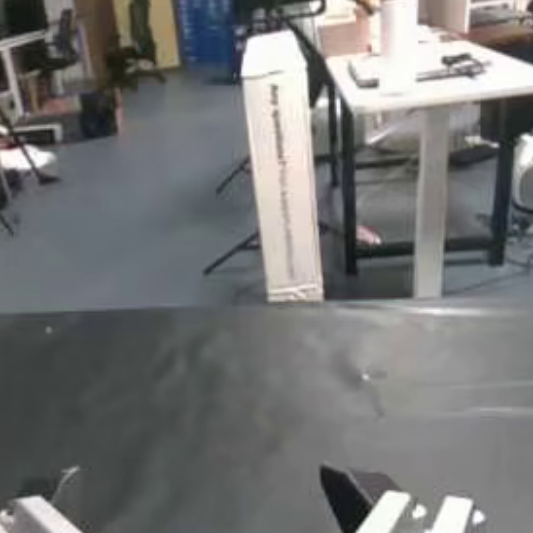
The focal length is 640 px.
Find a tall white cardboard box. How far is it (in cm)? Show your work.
Pixel: (275, 67)
Opposite edges: (252, 170), (312, 165)
Apparent span = sqrt((312 - 252)**2 + (170 - 165)**2) = 60 px
True span ~ 11.1 cm
Depth = focal length * true span / apparent span = 640 * 11.1 / 60 = 118.4 cm
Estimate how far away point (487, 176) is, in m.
2.980
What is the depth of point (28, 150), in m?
4.620
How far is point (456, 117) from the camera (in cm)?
335.5
